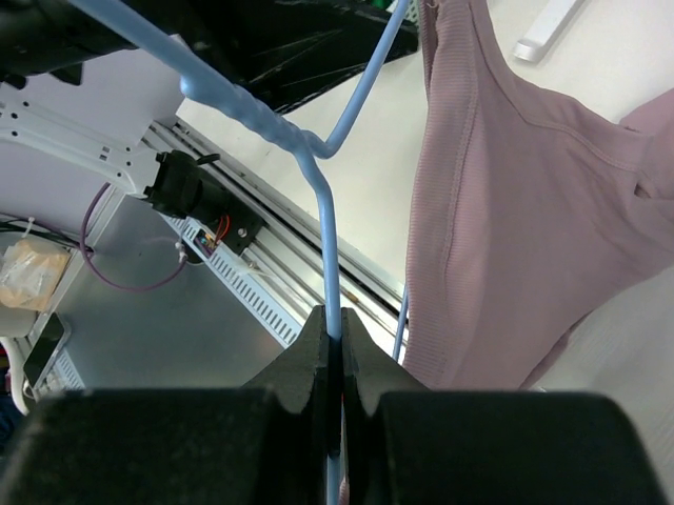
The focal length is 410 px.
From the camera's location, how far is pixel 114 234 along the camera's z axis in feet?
2.692

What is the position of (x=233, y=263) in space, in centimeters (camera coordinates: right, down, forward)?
(-16.9, 1.0, 64.7)

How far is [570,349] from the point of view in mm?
408

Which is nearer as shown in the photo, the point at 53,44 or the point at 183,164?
the point at 53,44

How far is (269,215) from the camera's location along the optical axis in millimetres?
638

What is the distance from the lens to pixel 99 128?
0.783 metres

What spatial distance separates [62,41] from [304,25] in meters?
0.121

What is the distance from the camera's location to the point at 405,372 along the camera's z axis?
82 mm

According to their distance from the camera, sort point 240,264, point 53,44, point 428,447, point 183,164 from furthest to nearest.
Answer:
point 240,264
point 183,164
point 53,44
point 428,447

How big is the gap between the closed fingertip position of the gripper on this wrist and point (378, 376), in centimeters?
6.8

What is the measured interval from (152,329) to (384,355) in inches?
27.70

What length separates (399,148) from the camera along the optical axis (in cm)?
55.3

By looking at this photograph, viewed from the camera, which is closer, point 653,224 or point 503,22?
point 653,224

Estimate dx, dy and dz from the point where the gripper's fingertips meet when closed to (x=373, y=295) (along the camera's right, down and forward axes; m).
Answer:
(0.043, 0.029, 0.378)

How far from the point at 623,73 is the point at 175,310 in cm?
69.8

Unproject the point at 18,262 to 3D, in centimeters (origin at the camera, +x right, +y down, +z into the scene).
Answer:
(-64.2, 1.1, 81.0)

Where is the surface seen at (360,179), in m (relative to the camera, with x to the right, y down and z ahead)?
(0.027, -0.108, 0.572)

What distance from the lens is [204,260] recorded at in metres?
0.678

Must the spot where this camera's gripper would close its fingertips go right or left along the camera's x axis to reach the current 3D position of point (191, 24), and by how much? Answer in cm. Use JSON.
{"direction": "left", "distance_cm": 5.8}

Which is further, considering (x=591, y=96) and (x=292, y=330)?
(x=292, y=330)

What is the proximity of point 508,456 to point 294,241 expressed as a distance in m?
0.580

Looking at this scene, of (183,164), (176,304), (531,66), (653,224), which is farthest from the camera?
(176,304)

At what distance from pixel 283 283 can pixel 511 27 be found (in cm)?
45.0

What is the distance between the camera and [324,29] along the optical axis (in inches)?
6.92

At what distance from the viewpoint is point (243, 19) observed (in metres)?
0.167

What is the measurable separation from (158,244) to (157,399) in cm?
78.4

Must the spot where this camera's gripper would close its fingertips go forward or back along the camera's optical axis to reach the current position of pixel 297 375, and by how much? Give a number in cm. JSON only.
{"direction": "back", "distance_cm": 6.6}
